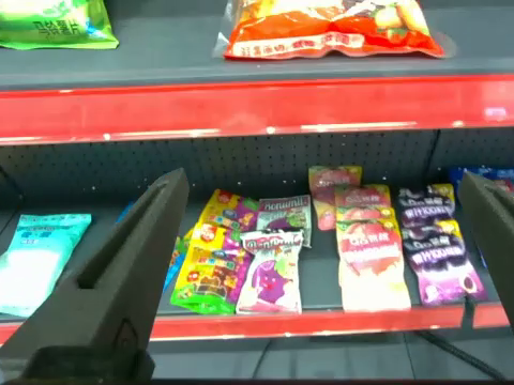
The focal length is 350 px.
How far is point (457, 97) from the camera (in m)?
0.270
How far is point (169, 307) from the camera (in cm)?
56.9
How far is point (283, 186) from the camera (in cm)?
75.3
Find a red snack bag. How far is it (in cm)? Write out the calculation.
Pixel: (286, 28)
Edge pixels: (233, 29), (427, 29)
Apparent size = 427 - 233 = 194 px
Real size ≈ 15.6 cm
Distance from the camera = focal length · real size / apparent size = 350 · 15.6 / 194 = 28.1 cm
